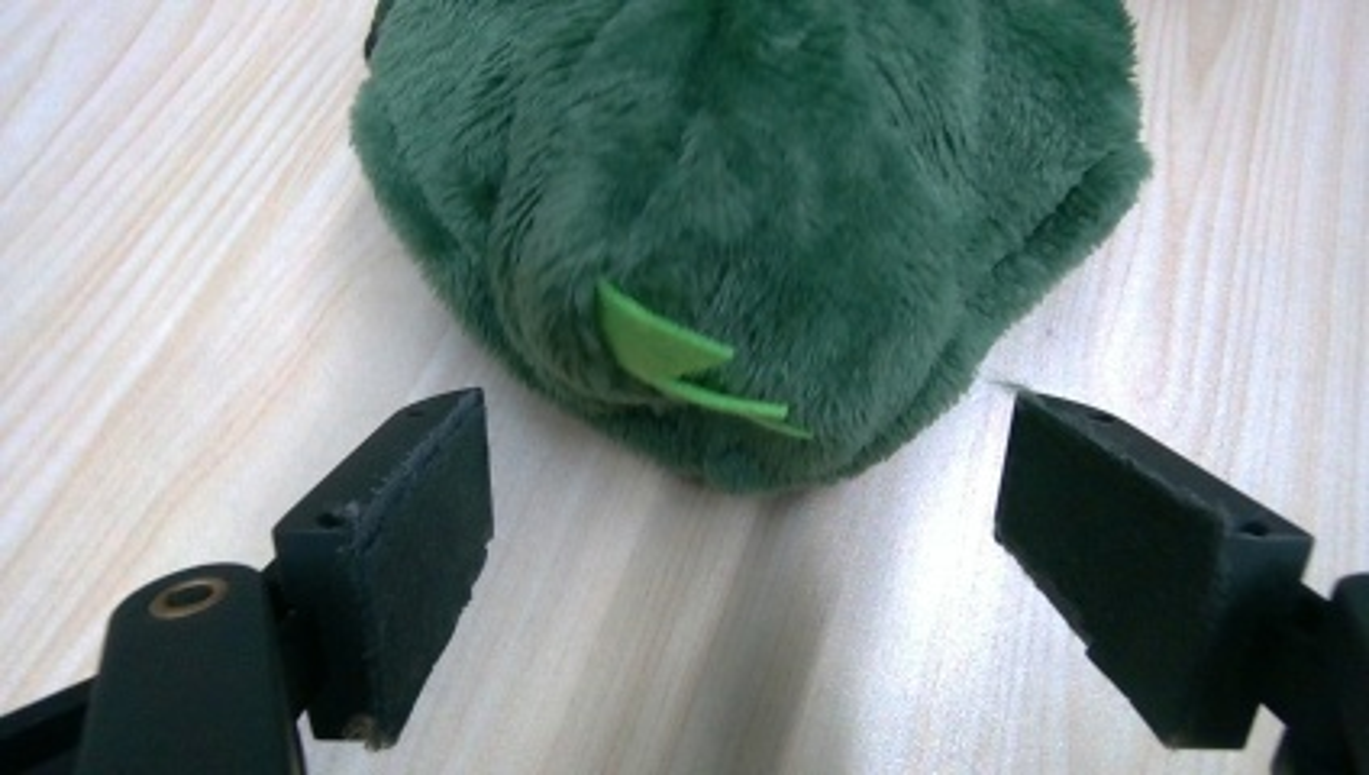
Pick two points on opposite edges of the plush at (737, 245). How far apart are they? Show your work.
Physical size ≈ 12.7 cm
Edge pixels: (408, 245), (1092, 245)
Size in pixels = 1092 - 408 = 684 px
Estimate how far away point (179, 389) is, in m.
0.16
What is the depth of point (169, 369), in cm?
16.1
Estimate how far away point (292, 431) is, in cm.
15.6
